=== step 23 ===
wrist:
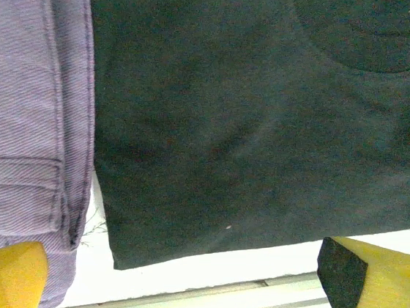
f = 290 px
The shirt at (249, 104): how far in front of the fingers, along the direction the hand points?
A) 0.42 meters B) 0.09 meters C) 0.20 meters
B) 0.09 meters
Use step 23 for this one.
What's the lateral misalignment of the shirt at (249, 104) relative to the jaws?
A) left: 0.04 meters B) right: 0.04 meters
B) right: 0.04 meters
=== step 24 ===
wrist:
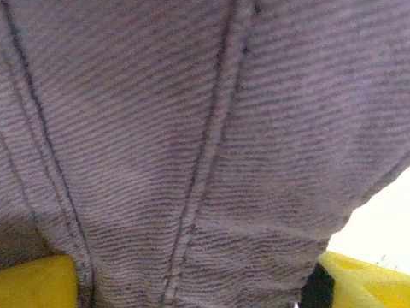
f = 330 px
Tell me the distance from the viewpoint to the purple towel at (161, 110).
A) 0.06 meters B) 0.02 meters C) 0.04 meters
A) 0.06 meters
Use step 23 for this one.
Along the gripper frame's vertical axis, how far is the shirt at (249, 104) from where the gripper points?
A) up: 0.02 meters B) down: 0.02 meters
A) up: 0.02 meters
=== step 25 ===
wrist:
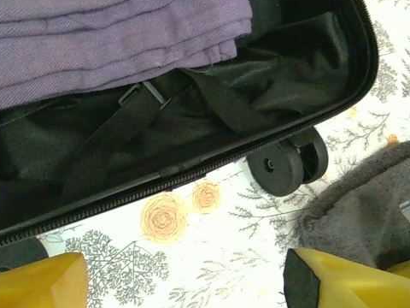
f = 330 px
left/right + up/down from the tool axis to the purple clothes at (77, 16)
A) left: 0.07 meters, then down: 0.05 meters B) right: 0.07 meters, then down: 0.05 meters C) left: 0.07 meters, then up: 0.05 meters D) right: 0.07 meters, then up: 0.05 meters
C) left: 0.07 meters, then up: 0.05 meters
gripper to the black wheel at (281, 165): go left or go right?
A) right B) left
A) right
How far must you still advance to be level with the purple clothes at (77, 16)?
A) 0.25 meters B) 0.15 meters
B) 0.15 meters
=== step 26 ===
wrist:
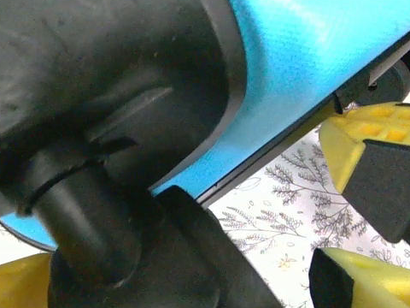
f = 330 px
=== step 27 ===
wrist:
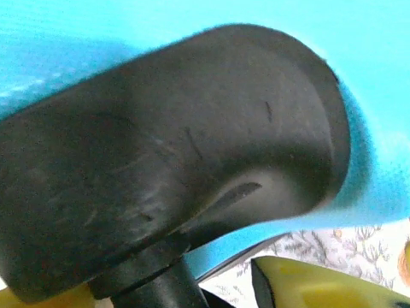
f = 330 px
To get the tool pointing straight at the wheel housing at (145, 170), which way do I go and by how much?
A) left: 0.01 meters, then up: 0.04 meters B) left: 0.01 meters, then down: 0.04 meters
A) left: 0.01 meters, then up: 0.04 meters
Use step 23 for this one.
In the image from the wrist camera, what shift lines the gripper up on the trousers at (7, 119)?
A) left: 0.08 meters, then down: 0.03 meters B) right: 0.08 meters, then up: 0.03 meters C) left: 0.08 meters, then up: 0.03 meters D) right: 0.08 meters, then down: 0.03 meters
C) left: 0.08 meters, then up: 0.03 meters
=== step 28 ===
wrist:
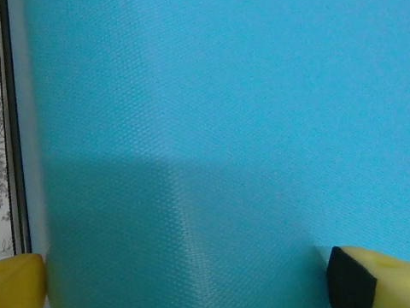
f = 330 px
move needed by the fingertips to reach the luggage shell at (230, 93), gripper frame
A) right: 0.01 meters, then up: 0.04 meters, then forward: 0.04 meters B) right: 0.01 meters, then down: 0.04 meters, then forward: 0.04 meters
A) right: 0.01 meters, then up: 0.04 meters, then forward: 0.04 meters
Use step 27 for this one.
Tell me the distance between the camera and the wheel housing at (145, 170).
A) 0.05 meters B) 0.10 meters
A) 0.05 meters
